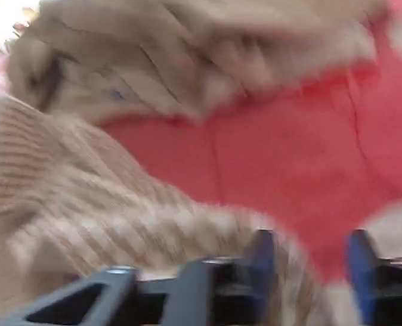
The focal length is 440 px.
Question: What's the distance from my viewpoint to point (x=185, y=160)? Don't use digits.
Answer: four hundred sixty-two millimetres

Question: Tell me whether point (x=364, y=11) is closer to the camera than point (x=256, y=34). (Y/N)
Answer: N

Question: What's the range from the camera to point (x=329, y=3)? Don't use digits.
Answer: five hundred fifty-four millimetres

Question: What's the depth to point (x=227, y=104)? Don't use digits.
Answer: five hundred twelve millimetres

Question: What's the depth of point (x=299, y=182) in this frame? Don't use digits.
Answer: three hundred eighty-nine millimetres

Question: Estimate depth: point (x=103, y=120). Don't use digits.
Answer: five hundred sixty-five millimetres

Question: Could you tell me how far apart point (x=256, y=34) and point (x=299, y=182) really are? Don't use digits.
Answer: one hundred ninety-five millimetres

